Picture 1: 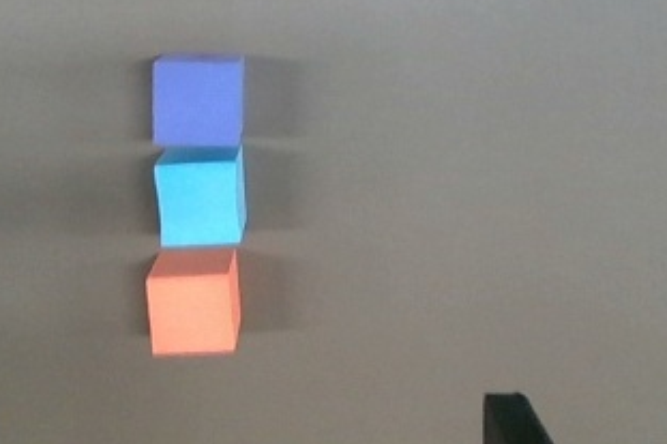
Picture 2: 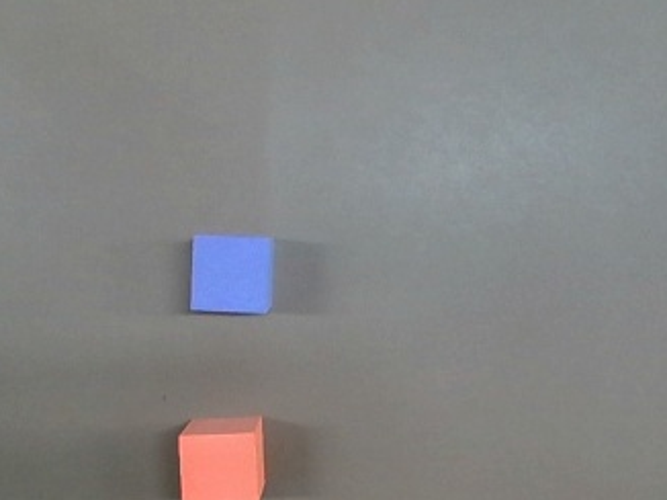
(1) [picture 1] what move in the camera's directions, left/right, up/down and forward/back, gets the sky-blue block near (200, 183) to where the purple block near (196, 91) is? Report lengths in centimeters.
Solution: left: 0.2 centimeters, up: 6.7 centimeters, back: 1.2 centimeters
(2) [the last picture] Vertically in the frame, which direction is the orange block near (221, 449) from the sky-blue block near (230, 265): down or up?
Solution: down
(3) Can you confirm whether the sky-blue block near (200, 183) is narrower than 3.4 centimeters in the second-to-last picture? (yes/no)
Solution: no
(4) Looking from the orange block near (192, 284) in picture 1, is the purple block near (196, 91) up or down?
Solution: up
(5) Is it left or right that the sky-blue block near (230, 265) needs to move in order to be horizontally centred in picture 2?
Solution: right
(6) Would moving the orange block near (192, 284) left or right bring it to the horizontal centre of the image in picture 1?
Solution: right
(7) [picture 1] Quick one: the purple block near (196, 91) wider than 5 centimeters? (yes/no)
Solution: yes
